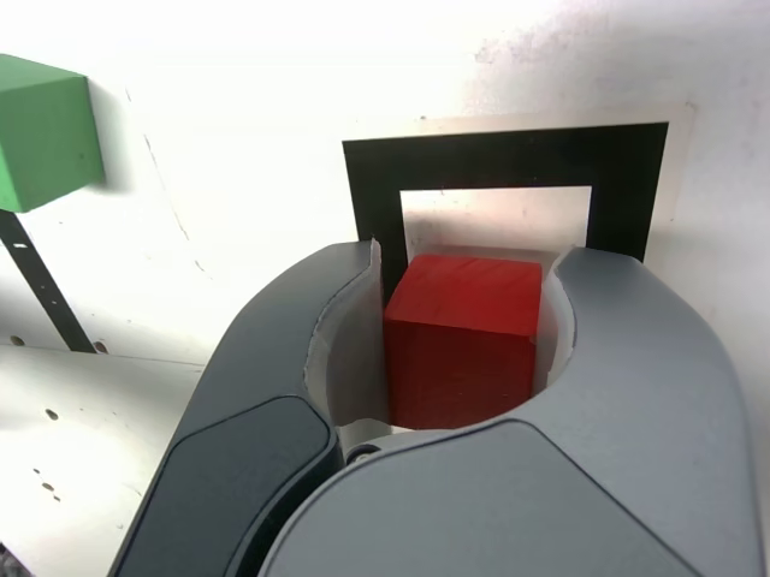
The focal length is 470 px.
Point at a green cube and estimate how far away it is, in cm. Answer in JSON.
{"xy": [49, 141], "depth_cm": 16.3}
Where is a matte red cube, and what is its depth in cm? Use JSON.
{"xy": [461, 313], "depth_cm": 12.7}
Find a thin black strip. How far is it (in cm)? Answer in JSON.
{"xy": [39, 281], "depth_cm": 24.3}
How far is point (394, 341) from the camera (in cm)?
13.0
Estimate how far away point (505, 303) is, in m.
0.13
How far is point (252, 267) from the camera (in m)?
0.20
